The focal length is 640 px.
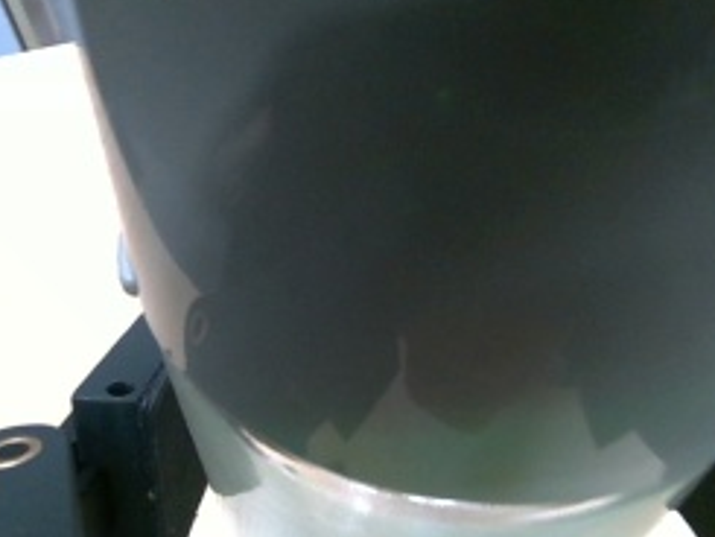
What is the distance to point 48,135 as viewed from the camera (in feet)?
1.144

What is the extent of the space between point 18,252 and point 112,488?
0.242 meters

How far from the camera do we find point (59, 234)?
0.287 m

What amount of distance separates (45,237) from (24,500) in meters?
0.255

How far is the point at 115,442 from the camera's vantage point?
0.072 m

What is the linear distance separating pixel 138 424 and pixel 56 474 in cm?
1.1

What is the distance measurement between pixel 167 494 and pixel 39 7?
1.717 meters

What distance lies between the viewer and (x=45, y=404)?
0.221 metres

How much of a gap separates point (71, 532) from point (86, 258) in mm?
241

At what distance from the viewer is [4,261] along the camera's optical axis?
0.905ft

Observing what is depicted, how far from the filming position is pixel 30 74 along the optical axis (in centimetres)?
40.1

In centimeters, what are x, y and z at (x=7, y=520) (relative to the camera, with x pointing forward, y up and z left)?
(5.6, -2.3, 3.2)

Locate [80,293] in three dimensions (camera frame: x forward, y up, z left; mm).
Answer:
(260, -10, 115)

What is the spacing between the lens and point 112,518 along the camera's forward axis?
7.4 centimetres

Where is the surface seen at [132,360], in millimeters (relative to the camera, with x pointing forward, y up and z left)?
(81, -12, 29)

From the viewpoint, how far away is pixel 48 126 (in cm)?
35.4

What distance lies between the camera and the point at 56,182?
0.316 m
